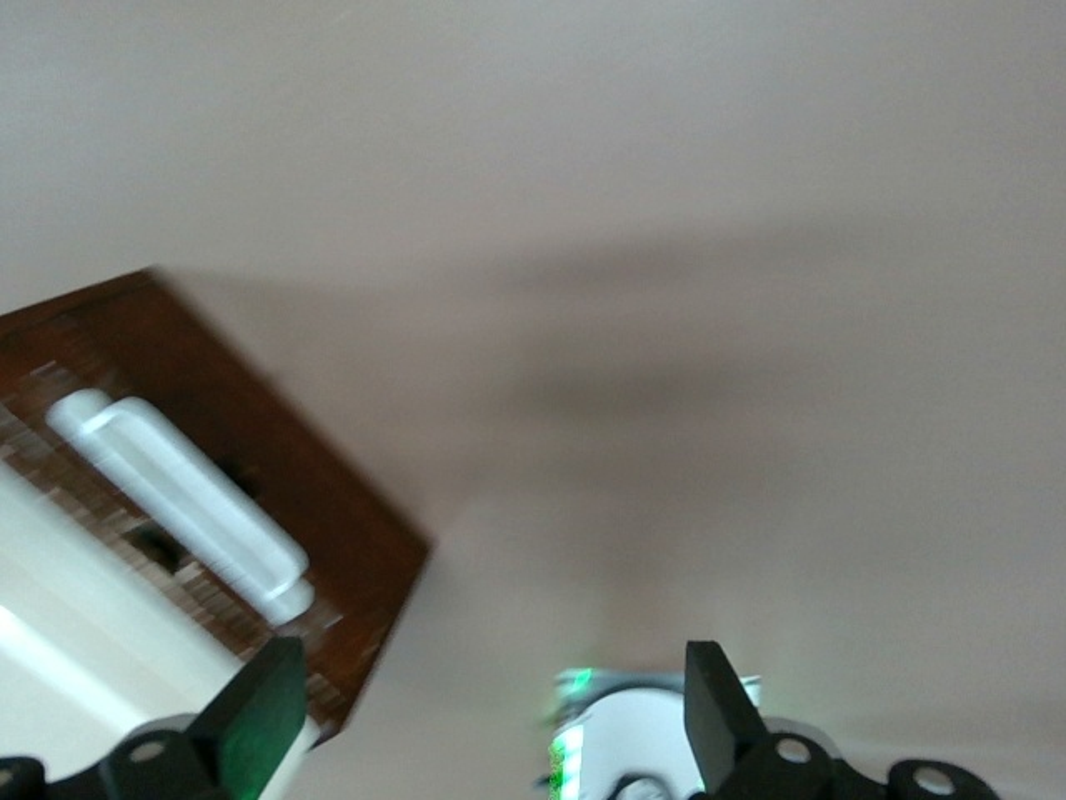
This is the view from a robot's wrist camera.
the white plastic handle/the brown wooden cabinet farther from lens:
The brown wooden cabinet.
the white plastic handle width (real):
4.9 centimetres.
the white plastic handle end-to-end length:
20.9 centimetres.
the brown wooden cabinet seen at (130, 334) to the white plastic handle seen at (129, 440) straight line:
10.8 centimetres.
